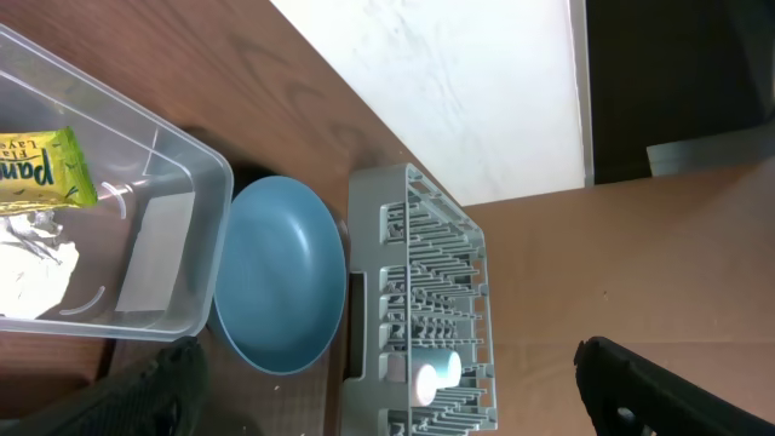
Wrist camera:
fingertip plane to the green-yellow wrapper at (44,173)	0.145 metres
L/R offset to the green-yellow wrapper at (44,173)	Left 0.203 metres
